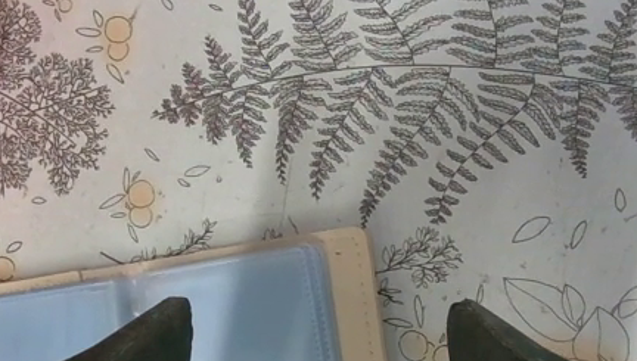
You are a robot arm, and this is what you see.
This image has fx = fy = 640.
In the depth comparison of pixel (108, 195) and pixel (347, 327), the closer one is pixel (347, 327).
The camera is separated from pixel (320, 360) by 7.7in.
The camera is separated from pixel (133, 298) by 8.5in.
